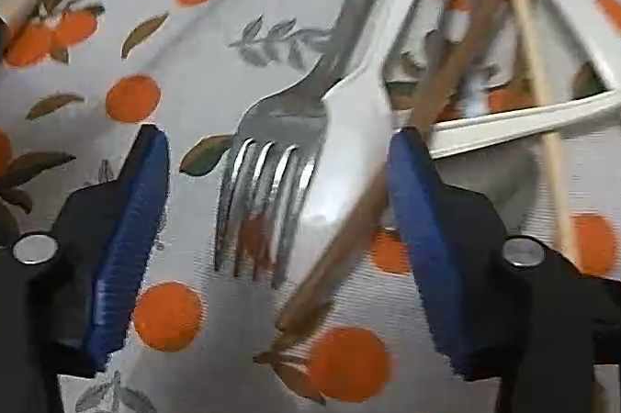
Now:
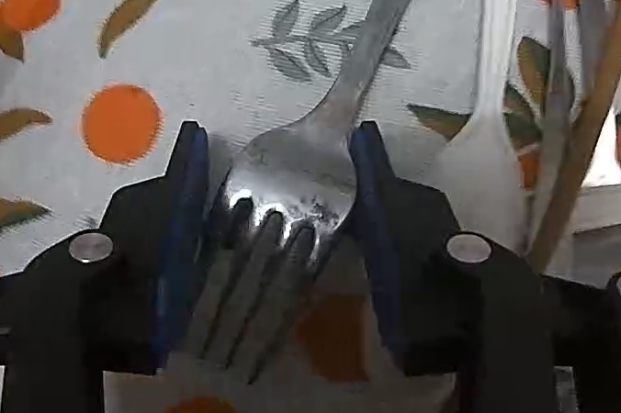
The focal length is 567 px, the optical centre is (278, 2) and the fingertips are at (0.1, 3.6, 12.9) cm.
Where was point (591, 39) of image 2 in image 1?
[471, 26]
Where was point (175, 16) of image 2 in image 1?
[176, 31]
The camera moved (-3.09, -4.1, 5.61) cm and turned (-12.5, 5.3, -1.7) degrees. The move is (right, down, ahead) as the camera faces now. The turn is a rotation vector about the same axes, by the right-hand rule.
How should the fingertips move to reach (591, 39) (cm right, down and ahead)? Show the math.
Match in image 1: (471, 26)
Lens distortion: too large to triangulate
Depth by eye ≈ 14.0 cm
Right of the camera ≈ 8.7 cm
Down from the camera ≈ 1.0 cm
From the fingertips = (right, down, depth) - fingertips = (8.7, 1.0, 14.0) - (0.1, 3.6, 12.9) = (8.6, -2.6, 1.1) cm
Would closing now pinch that exact spot? no
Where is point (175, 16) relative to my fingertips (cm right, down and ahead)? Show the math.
Match in image 1: (176, 31)
Lens distortion: small
Without the rotation = (176, 31) rotated by (12.5, -5.3, 1.7) degrees = (120, -98)
Disparity in y = -98 - 16 = -114 px
Pixels from centre = -98 - 2 = -100 px
Depth = (focal length * move down - pixels from centre * move ahead) / disparity = (567 * (-4.1) - (-100) * 5.61) / (-114) = (-2324.7 - (-561)) / (-114) = -1763.7 / (-114) = 15.5 cm
Right of the camera = (x - centre x) * depth / focal length = (175 - 278) * 15.5 / 567 = -2.8 cm
Down from the camera = (y - centre y) * depth / focal length = (16 - 2) * 15.5 / 567 = 0.4 cm
From the fingertips = (right, down, depth) - fingertips = (-2.8, 0.4, 15.5) - (0.1, 3.6, 12.9) = (-2.9, -3.2, 2.6) cm
Would closing now pinch that exact spot? no
